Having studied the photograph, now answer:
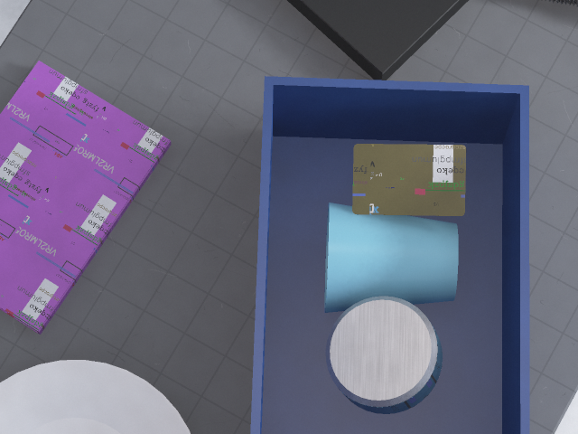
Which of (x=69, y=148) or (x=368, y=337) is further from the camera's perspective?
(x=69, y=148)

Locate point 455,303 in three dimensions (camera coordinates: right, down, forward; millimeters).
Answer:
(132, 68, 1567)

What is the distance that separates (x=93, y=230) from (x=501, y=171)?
13.06 inches

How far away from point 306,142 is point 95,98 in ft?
0.575

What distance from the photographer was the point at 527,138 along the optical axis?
148.4cm

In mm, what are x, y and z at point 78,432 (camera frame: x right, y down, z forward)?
(-163, 167, 1533)

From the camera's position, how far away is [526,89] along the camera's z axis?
4.907ft

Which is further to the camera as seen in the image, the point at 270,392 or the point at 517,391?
the point at 270,392

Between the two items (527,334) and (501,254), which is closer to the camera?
(527,334)

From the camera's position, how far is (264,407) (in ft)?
5.057

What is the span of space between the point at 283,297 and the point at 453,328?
13.7cm

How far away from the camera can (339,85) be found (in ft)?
4.905

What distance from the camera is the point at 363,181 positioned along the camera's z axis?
1511 mm

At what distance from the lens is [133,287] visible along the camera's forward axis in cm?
157.1

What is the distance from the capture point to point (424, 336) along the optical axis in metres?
1.473

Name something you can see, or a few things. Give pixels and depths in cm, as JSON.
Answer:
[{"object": "card", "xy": [409, 179], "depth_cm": 150.4}, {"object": "cup", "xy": [388, 259], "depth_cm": 149.6}]

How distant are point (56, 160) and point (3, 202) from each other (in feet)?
0.179

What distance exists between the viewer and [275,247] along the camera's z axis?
157.9 centimetres
